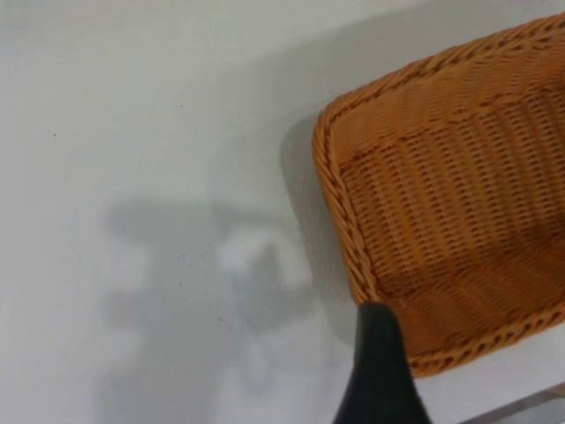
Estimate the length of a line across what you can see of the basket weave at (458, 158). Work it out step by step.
Real size ≈ 20.9 cm
Opposite edges: (430, 56), (511, 343)
Size in pixels = √((511 − 430)² + (343 − 56)²) = 298 px
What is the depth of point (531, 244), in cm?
47.3
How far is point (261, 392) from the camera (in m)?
0.441
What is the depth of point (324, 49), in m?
0.457
